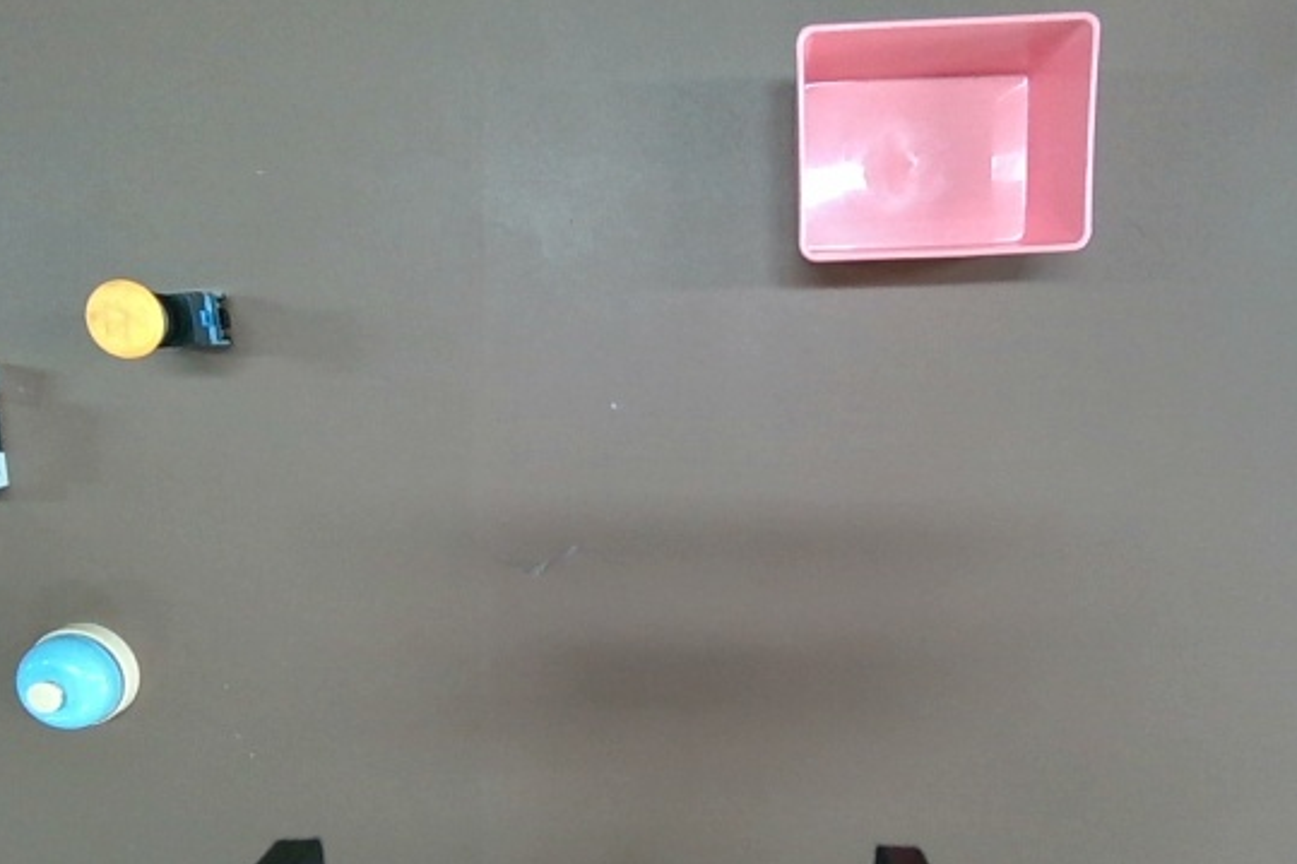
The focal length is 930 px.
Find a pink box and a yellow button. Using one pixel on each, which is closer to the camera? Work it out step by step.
Pink box: at (944, 131), depth ≈ 51.3 cm
Yellow button: at (126, 316), depth ≈ 46.3 cm
Depths: 46.3 < 51.3
Closer to the camera: yellow button
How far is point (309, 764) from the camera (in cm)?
59.5
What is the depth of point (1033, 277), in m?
0.531
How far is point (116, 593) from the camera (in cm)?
57.3
